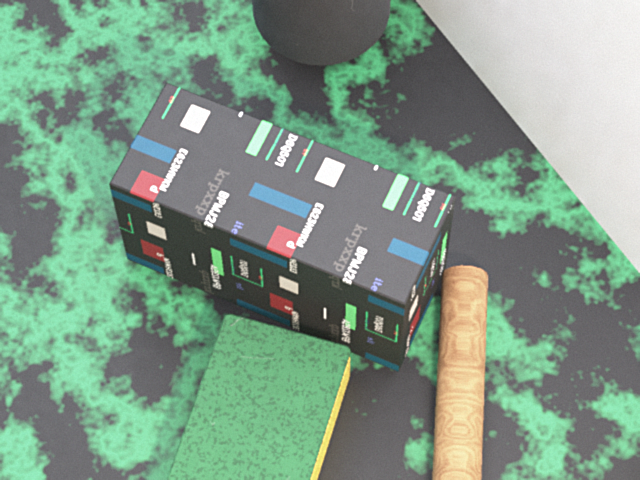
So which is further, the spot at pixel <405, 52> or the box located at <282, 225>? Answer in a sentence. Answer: The spot at pixel <405, 52> is further away.
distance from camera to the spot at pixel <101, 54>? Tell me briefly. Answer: Close to 40.7 inches.
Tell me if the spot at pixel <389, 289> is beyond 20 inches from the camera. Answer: Yes
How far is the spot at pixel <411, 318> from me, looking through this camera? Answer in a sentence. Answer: Its depth is about 35.9 inches.
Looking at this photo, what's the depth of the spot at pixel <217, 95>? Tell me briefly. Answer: Looks like 40.3 inches.
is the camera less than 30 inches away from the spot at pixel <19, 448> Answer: No
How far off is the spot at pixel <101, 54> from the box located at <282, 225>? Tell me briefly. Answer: Around 8.3 inches, point to point.
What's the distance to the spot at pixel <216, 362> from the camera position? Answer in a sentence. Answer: The spot at pixel <216, 362> sits about 35.9 inches away.
